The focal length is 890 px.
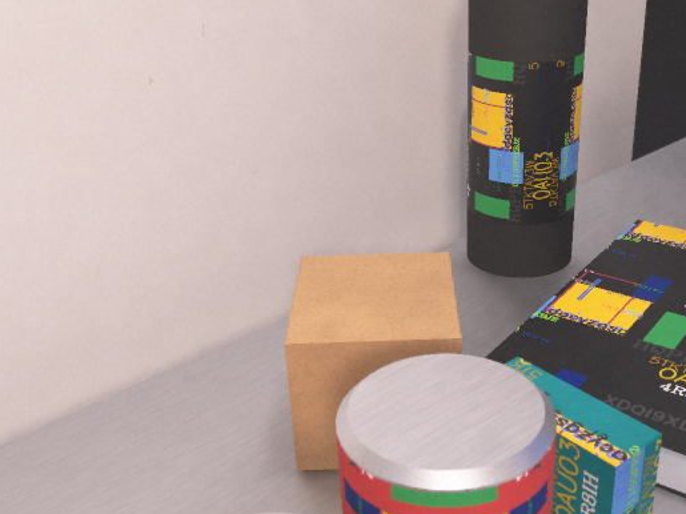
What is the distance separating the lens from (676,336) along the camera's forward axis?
482mm

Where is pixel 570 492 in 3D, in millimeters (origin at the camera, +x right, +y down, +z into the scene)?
(90, 93, 346)

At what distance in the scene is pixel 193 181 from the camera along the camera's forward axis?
0.587 metres

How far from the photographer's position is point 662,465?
0.405 meters

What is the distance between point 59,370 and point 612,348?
0.335 metres

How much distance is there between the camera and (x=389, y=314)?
1.391 feet

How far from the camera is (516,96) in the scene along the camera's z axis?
554 mm

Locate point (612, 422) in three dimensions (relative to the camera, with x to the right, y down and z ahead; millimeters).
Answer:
(106, 66, 343)

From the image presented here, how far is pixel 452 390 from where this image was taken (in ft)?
0.994

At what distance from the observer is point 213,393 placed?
0.506 metres

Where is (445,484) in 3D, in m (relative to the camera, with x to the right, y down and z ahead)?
(0.031, 0.068, 0.264)

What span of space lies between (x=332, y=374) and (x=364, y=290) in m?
0.053

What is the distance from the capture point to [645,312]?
50.8 cm

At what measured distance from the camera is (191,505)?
0.424 metres
